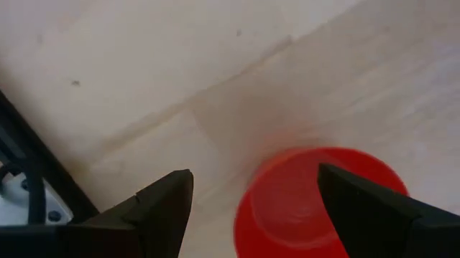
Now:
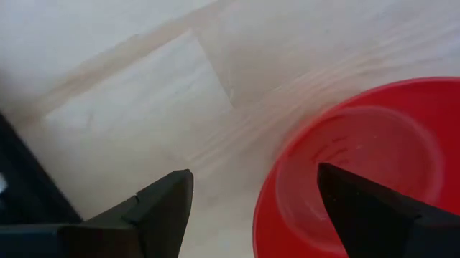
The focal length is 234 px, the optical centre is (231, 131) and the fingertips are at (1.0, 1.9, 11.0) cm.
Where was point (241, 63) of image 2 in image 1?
[222, 128]
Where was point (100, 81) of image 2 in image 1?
[129, 142]
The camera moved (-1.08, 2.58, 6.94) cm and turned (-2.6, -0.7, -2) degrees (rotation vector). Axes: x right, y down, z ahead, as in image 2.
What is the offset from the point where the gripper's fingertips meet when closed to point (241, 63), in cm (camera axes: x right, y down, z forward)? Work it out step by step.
Same point in image 1: (222, 128)
Lens distortion: small
With the camera's turn undone = (222, 128) rotated by (2.6, 0.7, 2) degrees = (225, 117)
Parallax in y = 117 - 63 = 54 px
Pixels from centre = 117 - 131 = -14 px
Depth = (focal length · move down - pixels from centre · move ahead) / parallax = (234 · 2.58 - (-14) · 6.94) / 54 = (603.72 - (-97.16)) / 54 = 700.88 / 54 = 13.0 cm
Right of the camera = (x - centre x) · depth / focal length = (241 - 231) · 13.0 / 234 = 0.6 cm
Down from the camera = (y - centre y) · depth / focal length = (63 - 131) · 13.0 / 234 = -3.8 cm
From the fingertips = (right, down, depth) - fingertips = (0.6, -3.8, 13.0) - (1.0, 1.9, 11.0) = (-0.4, -5.7, 2.0) cm
If I closed now, would that point be between the fingertips? no
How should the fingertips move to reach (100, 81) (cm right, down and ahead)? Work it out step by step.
Same point in image 1: (129, 142)
Lens distortion: small
With the camera's turn undone = (129, 142) rotated by (2.6, 0.7, 2) degrees = (132, 128)
Parallax in y = 128 - 81 = 47 px
Pixels from centre = 128 - 131 = -3 px
Depth = (focal length · move down - pixels from centre · move ahead) / parallax = (234 · 2.58 - (-3) · 6.94) / 47 = (603.72 - (-20.82)) / 47 = 624.54 / 47 = 13.3 cm
Right of the camera ≈ -7.6 cm
Down from the camera ≈ -2.9 cm
From the fingertips = (right, down, depth) - fingertips = (-7.6, -2.9, 13.3) - (1.0, 1.9, 11.0) = (-8.6, -4.8, 2.3) cm
If I closed now, would that point be between the fingertips? no
